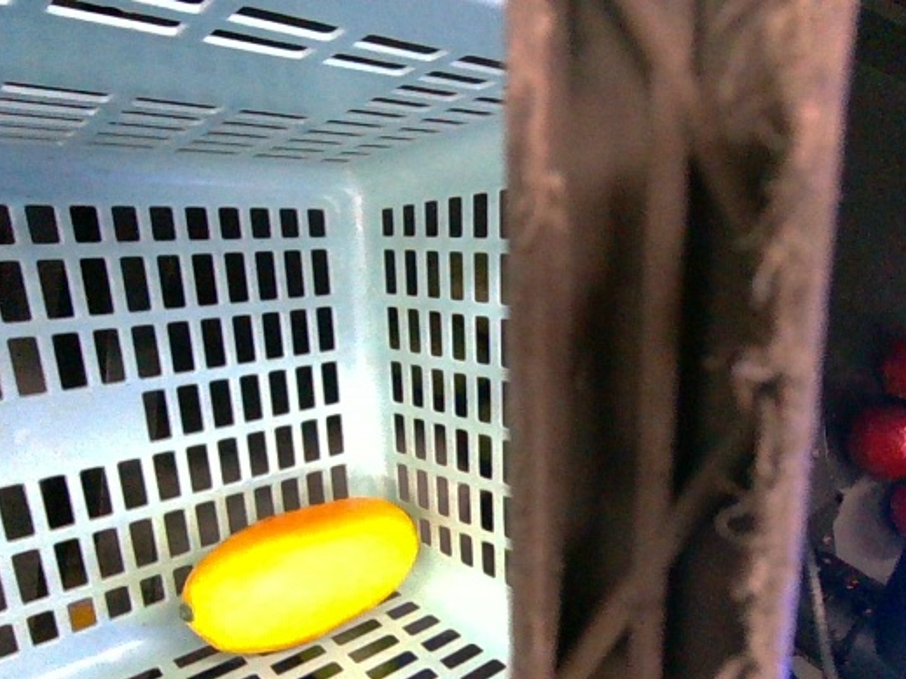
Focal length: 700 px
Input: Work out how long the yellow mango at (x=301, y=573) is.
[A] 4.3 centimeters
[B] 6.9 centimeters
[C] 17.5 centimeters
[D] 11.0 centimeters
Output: [D] 11.0 centimeters
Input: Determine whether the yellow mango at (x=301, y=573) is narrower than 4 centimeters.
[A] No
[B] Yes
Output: [A] No
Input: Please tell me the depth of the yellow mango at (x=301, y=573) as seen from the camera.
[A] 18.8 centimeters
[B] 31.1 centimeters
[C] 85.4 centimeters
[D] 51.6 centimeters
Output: [B] 31.1 centimeters
